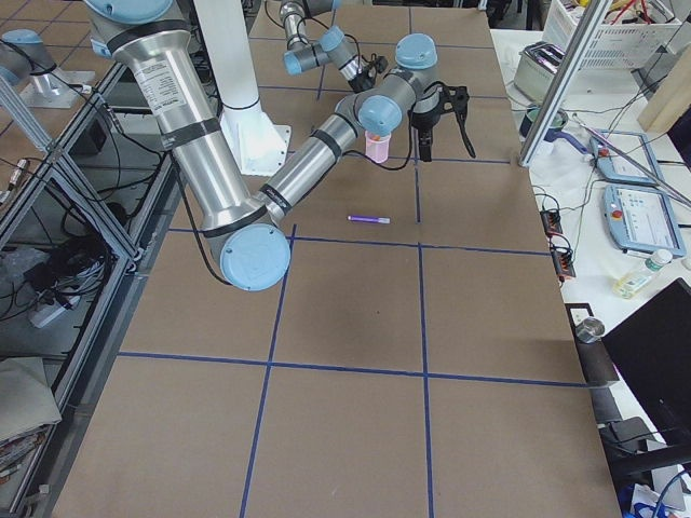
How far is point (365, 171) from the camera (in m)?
1.430
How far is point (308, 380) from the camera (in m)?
1.000
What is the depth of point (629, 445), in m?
0.991
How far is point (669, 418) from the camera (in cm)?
86.4
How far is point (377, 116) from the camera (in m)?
0.742
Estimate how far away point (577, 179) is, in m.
1.555
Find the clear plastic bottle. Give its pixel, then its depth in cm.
(625, 287), 122.3 cm
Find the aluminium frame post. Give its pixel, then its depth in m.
(566, 80), 1.157 m
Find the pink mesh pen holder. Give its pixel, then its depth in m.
(377, 148), 1.419 m
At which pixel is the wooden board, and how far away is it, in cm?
(673, 95), 158.9 cm
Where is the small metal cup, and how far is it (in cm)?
(590, 330), 108.9 cm
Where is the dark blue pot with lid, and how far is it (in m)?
(555, 132), 1.606 m
